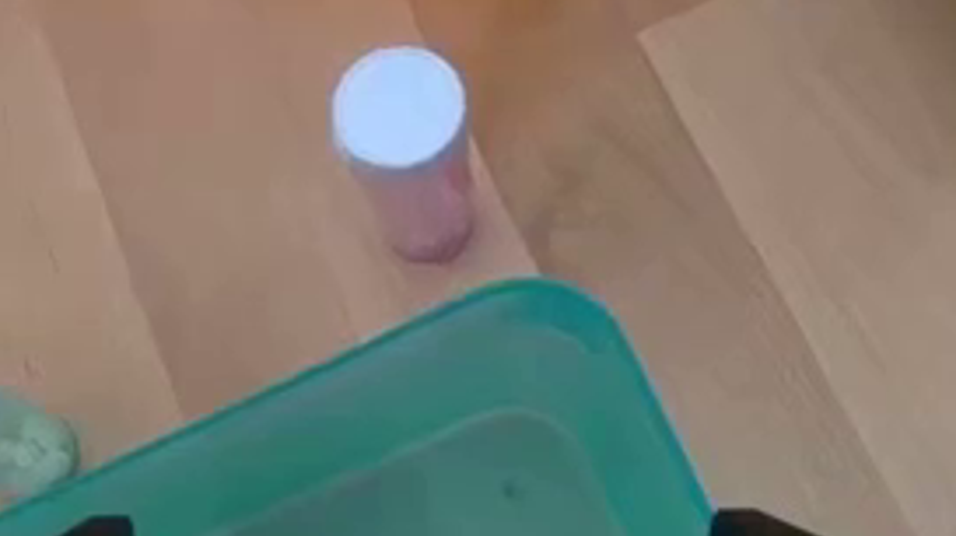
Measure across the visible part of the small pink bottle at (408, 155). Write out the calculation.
Actual span ≈ 2.4 cm
Edge pixels: (347, 161), (466, 150)
Span in pixels = √((466 - 347)² + (161 - 150)²) = 120 px
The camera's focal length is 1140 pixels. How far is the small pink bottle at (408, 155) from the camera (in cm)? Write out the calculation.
Depth = focal length · actual span / span in pixels = 1140 · 2.4 / 120 = 22.8 cm
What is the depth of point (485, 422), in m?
0.27
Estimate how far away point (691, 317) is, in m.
0.27
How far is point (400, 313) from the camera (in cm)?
27.8
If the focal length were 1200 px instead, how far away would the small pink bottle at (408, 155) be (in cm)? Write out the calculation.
Depth = focal length · actual span / span in pixels = 1200 · 2.4 / 120 = 24.0 cm
